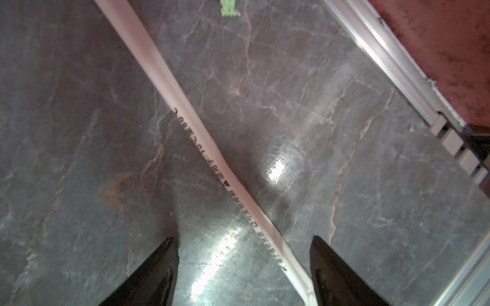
For the fingers to point straight at the green scrap near (228, 11), how much horizontal and vertical travel is needed? Tell me briefly.
Answer:
About 8 millimetres to the left and 108 millimetres up.
How far is it, along the gripper's heading, from the fingertips to the green scrap near (228, 11)? Tell me briefly.
Answer:
The green scrap near (228, 11): 42 millimetres.
